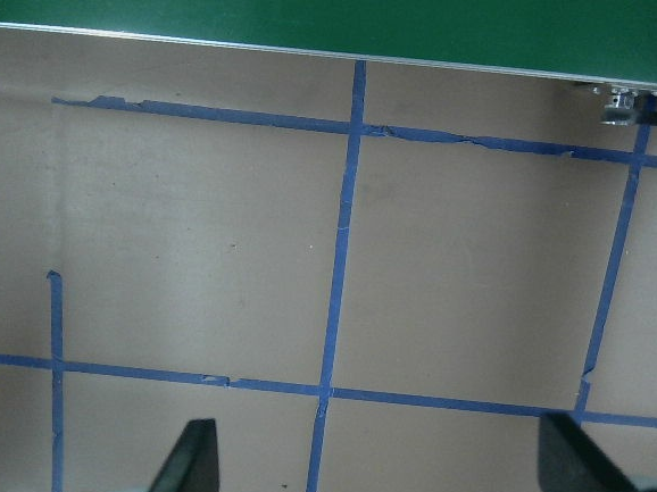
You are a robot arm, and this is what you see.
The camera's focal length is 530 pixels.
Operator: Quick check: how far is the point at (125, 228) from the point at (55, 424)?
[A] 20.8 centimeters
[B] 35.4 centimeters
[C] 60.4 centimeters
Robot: [A]
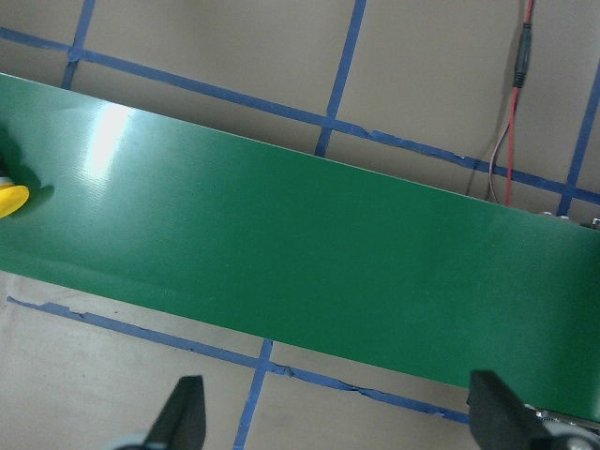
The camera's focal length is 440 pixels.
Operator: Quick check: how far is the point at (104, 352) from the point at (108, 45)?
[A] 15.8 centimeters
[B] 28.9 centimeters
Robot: [B]
